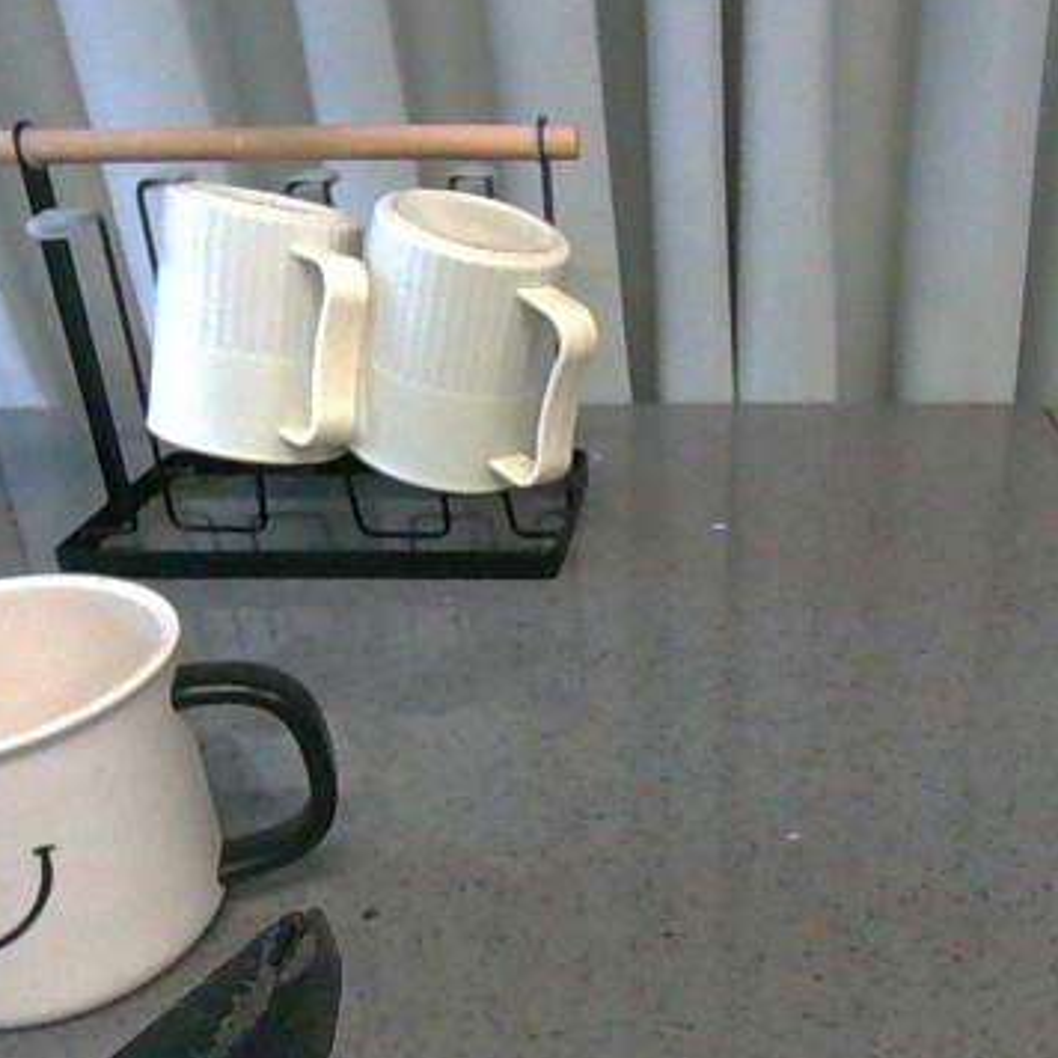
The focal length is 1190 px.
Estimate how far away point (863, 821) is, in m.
0.365
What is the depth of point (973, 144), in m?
0.661
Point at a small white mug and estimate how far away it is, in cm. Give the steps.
Pixel: (263, 280)
Edge pixels: (246, 460), (268, 193)
Span in the image = √((268 - 246)² + (460 - 193)²) = 268 px
True span ≈ 10.1 cm
Depth = focal length × true span / span in the image = 1190 × 10.1 / 268 = 44.8 cm
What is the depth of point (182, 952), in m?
0.311
